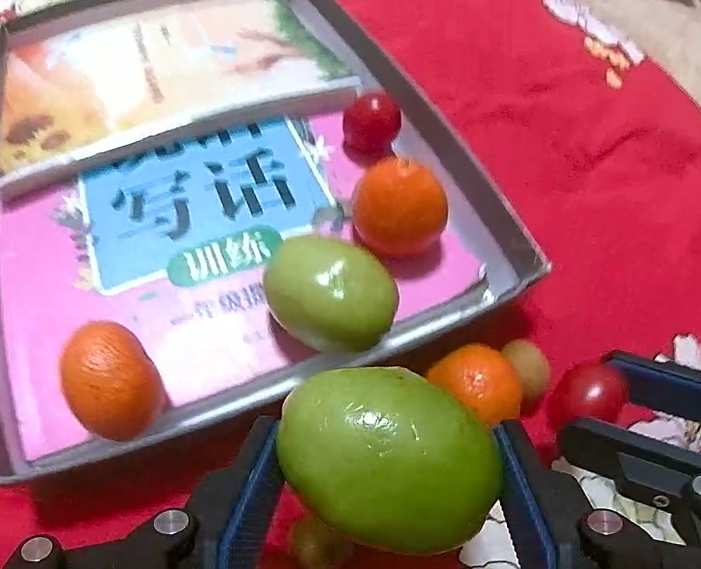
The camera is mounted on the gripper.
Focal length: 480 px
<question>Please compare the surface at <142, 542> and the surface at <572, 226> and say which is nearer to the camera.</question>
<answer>The surface at <142, 542> is closer to the camera.</answer>
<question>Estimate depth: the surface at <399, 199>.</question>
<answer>About 0.190 m.</answer>
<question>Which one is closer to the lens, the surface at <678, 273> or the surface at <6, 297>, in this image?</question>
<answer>It's the surface at <6, 297>.</answer>
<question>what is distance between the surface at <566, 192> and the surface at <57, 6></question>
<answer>Somewhere around 0.363 m.</answer>
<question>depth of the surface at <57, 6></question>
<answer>It's roughly 0.246 m from the lens.</answer>
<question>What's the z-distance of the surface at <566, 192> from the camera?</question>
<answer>About 0.265 m from the camera.</answer>
